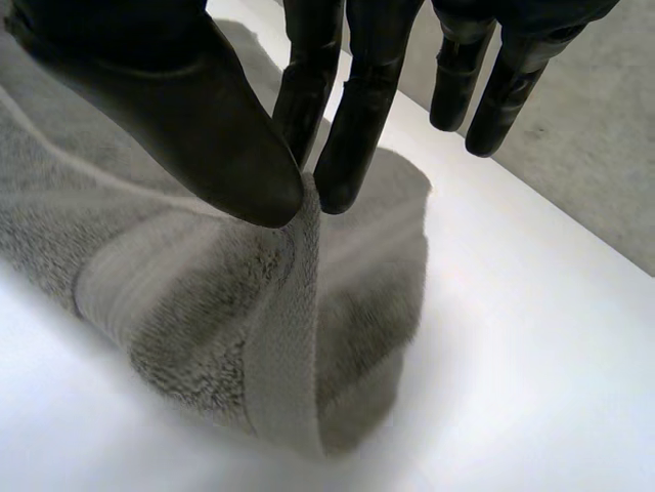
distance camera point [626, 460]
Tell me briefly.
Along the camera's viewing axis, point [626, 460] is 35.9 cm out.
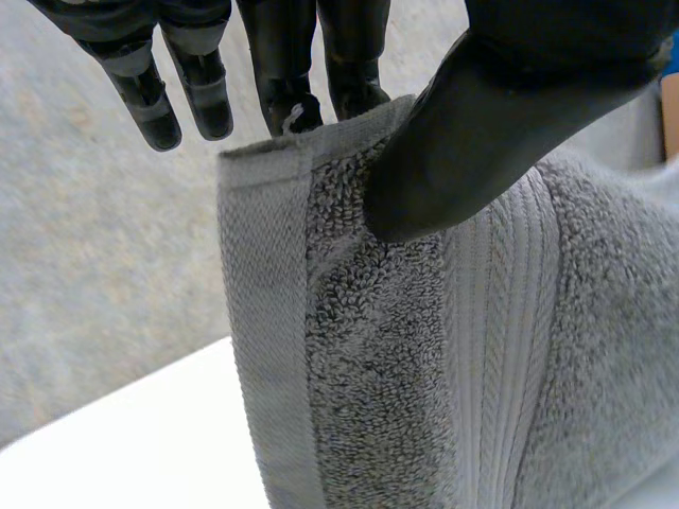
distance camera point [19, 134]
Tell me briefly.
Along the camera's viewing axis, point [19, 134] is 57.9 cm out.
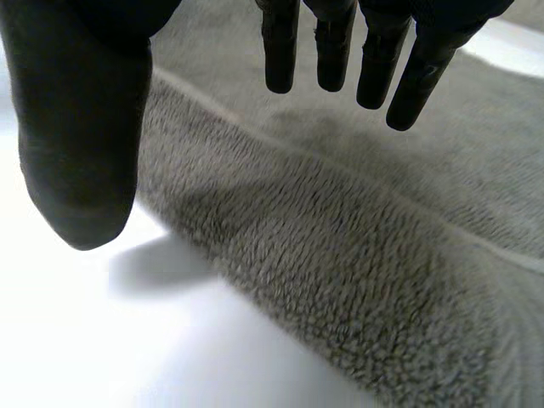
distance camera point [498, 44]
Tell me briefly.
Along the camera's viewing axis, point [498, 44] is 49.5 cm out.
